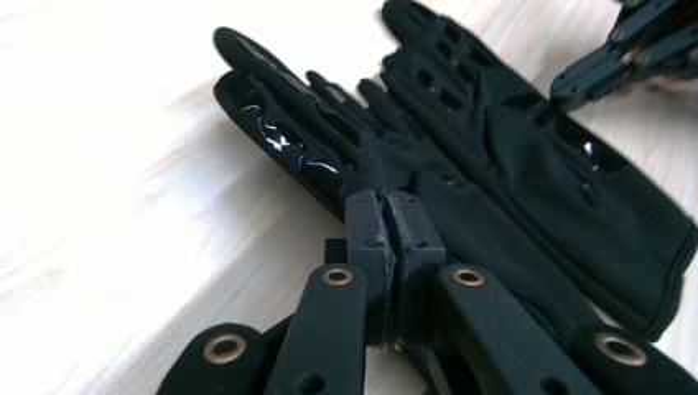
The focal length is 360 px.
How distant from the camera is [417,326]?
0.082m

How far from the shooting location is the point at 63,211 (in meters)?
0.130

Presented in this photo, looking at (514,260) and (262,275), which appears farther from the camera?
(514,260)

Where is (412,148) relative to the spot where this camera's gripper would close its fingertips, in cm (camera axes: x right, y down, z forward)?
(2.2, -3.2, 6.7)

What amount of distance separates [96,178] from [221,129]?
5.3 centimetres

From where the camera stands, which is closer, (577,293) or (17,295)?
(17,295)

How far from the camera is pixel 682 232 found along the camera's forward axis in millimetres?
192

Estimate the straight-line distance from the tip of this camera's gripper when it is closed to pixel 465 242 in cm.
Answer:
6.2

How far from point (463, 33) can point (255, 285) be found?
0.202 meters

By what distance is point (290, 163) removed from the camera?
0.389 feet

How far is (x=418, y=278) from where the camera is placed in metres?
0.080

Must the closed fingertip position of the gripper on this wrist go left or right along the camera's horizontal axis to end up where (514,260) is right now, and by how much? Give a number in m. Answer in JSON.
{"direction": "right", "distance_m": 0.067}

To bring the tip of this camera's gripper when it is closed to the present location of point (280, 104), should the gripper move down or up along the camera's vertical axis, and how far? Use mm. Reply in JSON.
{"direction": "up", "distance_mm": 42}

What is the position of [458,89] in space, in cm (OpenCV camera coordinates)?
(6.4, -6.3, 20.8)

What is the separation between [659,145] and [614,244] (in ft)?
0.418

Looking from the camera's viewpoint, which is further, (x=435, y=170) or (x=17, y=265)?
(x=435, y=170)

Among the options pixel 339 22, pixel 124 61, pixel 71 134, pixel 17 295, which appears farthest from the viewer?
pixel 339 22

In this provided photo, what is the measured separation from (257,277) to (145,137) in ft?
0.255

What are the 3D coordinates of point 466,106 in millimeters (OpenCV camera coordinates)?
(67, -52, 202)

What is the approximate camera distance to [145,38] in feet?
0.576

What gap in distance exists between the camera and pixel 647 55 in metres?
0.199

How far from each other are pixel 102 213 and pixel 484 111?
192 millimetres

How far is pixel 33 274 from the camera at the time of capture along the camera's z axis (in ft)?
0.391

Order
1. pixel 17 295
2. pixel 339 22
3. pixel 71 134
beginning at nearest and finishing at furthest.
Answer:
pixel 17 295, pixel 71 134, pixel 339 22

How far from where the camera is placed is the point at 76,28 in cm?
16.7

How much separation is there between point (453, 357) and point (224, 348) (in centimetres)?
4.3

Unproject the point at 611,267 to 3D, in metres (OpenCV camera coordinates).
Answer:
(0.126, 0.034, 0.170)
